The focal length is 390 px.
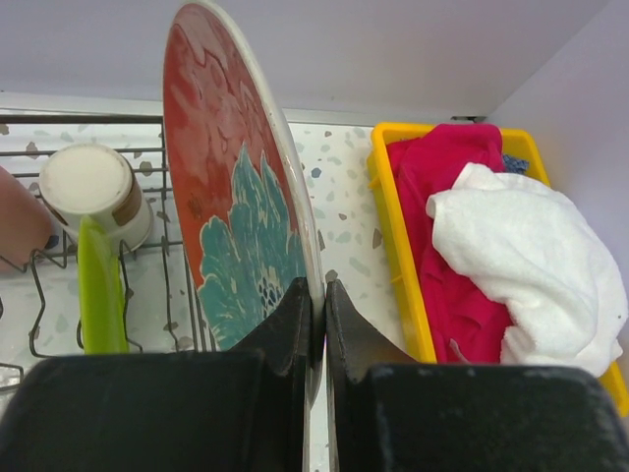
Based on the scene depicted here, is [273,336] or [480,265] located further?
[480,265]

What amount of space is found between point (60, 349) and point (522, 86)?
0.666 metres

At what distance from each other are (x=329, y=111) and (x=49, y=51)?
328 millimetres

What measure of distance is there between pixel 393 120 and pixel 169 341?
1.425ft

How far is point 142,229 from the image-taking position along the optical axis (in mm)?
360

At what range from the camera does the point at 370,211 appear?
493 mm

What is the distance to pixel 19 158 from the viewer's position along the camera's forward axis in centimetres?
39.3

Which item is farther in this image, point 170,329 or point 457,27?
point 457,27

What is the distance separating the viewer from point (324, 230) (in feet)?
1.530

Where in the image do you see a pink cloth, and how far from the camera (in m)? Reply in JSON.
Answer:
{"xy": [443, 177], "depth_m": 0.455}

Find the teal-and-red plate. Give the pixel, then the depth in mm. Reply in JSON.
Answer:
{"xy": [247, 197], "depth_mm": 177}

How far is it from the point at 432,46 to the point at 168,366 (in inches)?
20.59

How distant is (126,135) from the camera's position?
1.428 ft

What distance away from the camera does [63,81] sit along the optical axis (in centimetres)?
43.0

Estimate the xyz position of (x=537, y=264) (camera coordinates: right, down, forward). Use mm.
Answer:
(215, 22, 384)

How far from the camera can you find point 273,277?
0.170 m

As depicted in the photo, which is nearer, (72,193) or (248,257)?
(248,257)

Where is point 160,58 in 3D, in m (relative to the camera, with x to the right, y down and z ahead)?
(-0.178, -0.202, 0.422)

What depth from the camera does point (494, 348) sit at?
1.343 feet
